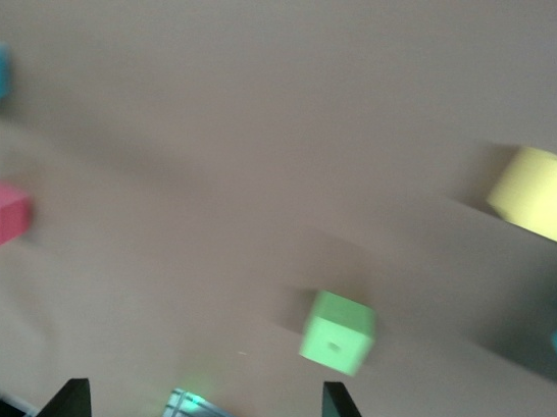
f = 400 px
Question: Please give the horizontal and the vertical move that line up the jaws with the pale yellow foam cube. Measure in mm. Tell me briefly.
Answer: Go 263 millimetres to the right and 80 millimetres up.

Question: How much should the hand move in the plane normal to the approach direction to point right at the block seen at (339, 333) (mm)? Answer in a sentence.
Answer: Move the gripper 127 millimetres to the right and 68 millimetres down.

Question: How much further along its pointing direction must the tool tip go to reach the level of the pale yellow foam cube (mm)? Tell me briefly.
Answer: Estimated 184 millimetres.

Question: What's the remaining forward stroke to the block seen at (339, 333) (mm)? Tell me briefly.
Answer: 264 millimetres in the pointing direction.

